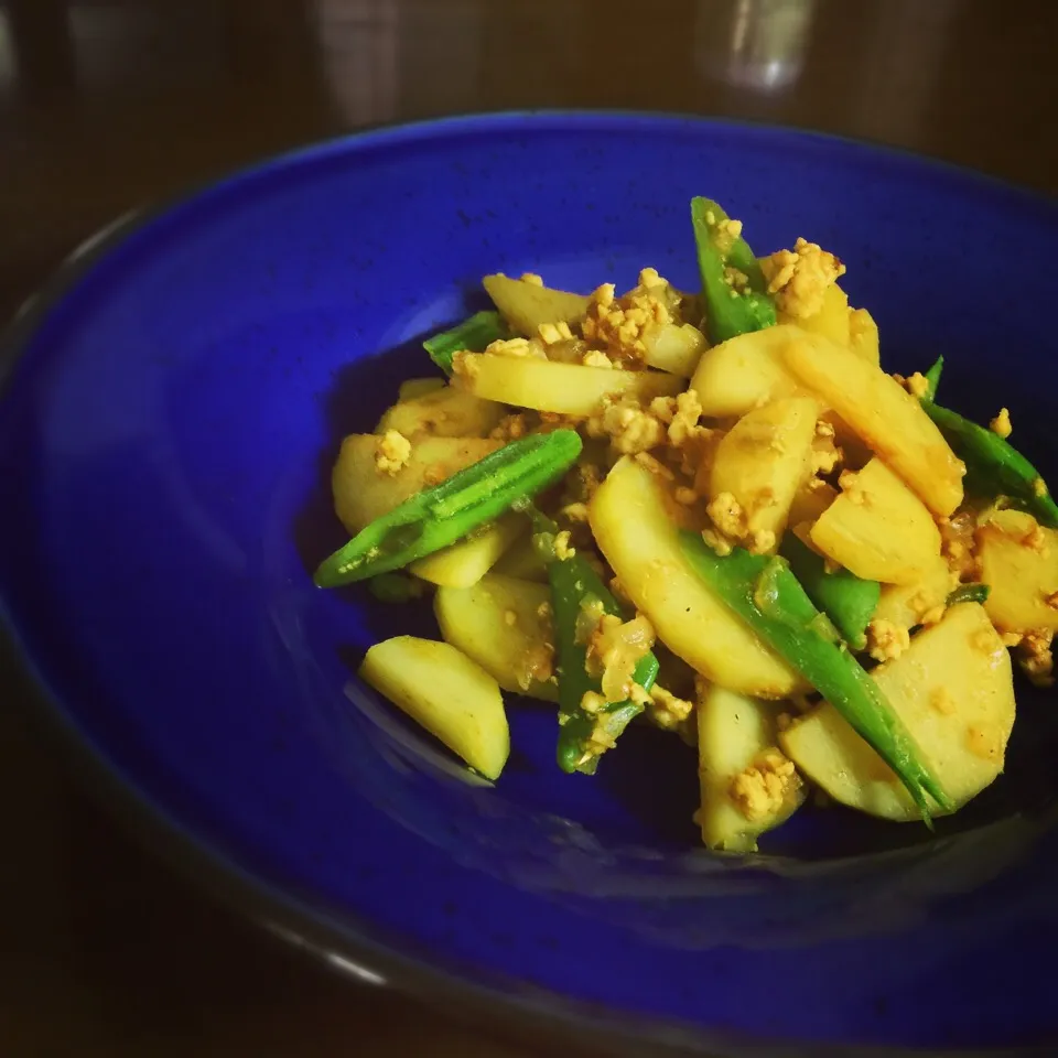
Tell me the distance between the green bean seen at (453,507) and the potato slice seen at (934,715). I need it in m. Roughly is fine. 0.09 metres
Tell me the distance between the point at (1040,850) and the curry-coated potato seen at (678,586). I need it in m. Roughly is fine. 0.08 metres
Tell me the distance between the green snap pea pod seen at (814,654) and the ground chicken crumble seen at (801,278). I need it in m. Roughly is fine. 0.07 metres
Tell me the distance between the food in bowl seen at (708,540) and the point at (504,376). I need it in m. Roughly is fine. 0.05 metres
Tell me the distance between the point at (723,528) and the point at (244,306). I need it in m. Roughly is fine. 0.11 metres
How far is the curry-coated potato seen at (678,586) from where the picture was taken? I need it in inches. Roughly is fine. 11 inches
